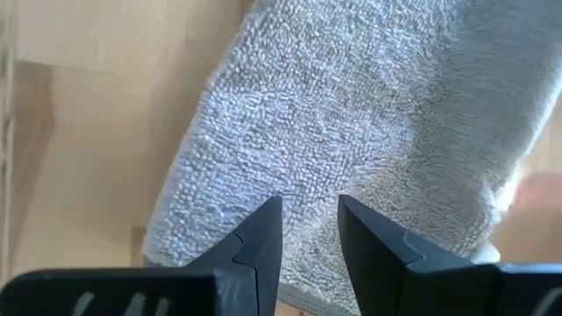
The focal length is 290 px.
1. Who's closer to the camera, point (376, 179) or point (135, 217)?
Point (135, 217)
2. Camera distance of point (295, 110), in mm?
About 130 mm
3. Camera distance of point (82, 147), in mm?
About 115 mm
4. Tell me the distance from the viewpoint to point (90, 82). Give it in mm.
About 114 mm
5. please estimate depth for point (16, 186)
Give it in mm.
About 111 mm
